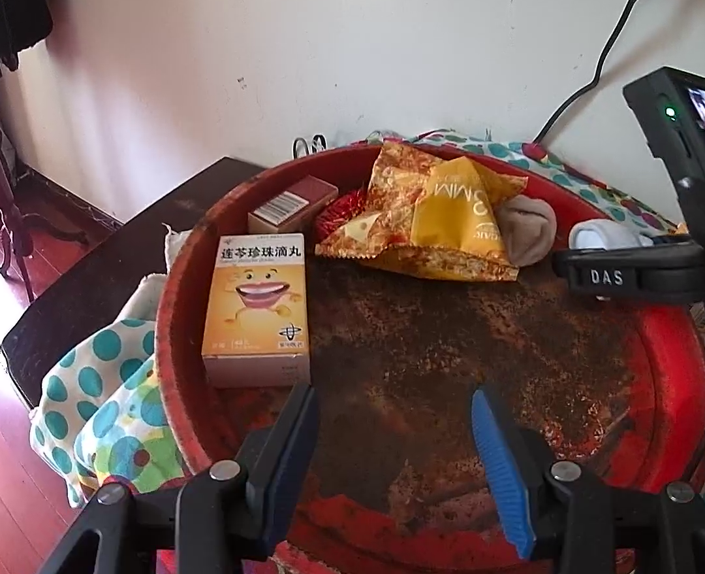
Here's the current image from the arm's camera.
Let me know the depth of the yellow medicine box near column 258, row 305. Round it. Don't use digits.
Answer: eight inches
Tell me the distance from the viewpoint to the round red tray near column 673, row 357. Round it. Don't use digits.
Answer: eight inches
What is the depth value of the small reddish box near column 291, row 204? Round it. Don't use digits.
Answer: ten inches
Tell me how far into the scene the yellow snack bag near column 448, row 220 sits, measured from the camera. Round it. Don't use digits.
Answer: nine inches
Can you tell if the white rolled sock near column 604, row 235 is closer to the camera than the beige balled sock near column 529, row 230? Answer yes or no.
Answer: yes
